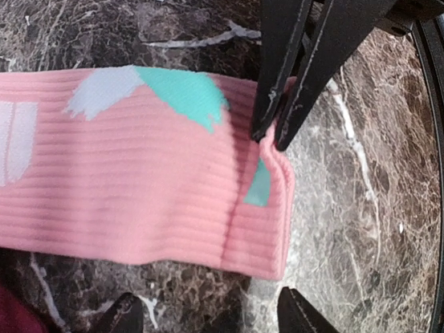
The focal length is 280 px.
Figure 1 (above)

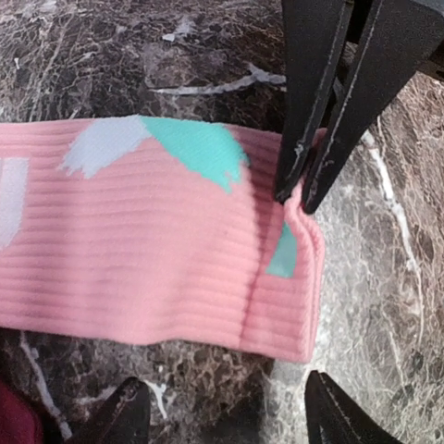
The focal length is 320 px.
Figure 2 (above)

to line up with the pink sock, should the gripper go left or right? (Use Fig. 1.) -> left
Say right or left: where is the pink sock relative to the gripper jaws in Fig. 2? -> left
